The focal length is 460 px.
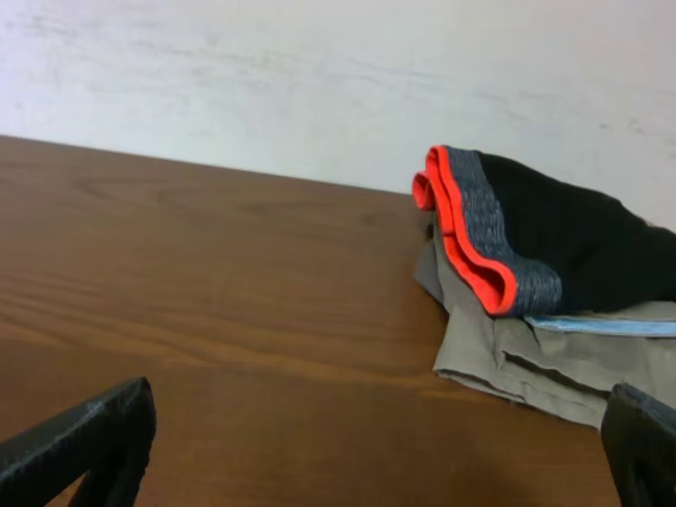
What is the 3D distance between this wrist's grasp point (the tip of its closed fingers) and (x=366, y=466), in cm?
19.5

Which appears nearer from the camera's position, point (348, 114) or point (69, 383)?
point (69, 383)

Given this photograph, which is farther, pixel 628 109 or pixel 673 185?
pixel 673 185

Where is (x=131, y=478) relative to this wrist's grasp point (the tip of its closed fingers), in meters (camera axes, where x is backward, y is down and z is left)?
(0.003, 0.009, 0.048)

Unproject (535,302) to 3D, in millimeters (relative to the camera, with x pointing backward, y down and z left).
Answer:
(-317, 35, -143)

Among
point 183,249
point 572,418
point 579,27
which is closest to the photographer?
point 572,418

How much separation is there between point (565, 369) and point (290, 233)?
0.993 feet

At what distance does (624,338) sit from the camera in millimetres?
337

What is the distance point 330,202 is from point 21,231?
0.314 metres

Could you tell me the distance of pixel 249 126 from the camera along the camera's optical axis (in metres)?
0.602

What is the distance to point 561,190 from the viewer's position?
45.7cm

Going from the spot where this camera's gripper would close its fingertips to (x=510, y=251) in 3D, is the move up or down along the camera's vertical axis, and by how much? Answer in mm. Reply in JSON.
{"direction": "up", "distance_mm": 36}

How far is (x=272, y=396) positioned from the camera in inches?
12.13

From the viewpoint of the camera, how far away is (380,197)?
59.8cm

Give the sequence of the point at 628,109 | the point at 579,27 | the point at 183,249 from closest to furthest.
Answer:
the point at 183,249 → the point at 579,27 → the point at 628,109

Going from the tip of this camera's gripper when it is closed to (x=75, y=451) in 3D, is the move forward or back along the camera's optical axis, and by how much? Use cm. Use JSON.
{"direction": "back", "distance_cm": 1.9}

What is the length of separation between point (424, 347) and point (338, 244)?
0.167 meters

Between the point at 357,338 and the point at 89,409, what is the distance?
0.291 m

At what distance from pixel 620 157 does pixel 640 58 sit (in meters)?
0.118

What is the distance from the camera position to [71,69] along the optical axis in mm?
596

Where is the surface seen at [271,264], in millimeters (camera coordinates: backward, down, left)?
(-444, 10, 62)

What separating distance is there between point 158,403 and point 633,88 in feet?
1.934

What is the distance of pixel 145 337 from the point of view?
13.64 inches

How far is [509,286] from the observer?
315 millimetres

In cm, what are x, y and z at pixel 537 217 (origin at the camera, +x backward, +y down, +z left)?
(-39.6, -3.2, -18.0)

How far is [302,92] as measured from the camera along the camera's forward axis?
57.1cm

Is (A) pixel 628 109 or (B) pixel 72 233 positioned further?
(A) pixel 628 109
